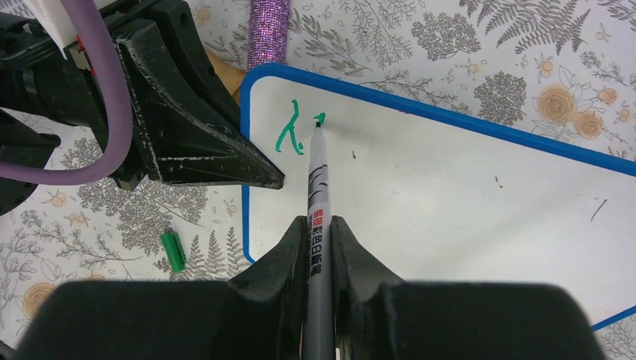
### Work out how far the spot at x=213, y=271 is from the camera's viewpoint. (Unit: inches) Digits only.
13.2

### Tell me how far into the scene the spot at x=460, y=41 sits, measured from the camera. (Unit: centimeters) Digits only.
34.3

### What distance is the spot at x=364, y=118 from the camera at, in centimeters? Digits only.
17.6

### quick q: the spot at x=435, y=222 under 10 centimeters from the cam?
No.

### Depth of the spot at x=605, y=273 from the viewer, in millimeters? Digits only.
215

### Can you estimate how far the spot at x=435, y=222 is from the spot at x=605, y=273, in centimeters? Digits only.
11.8

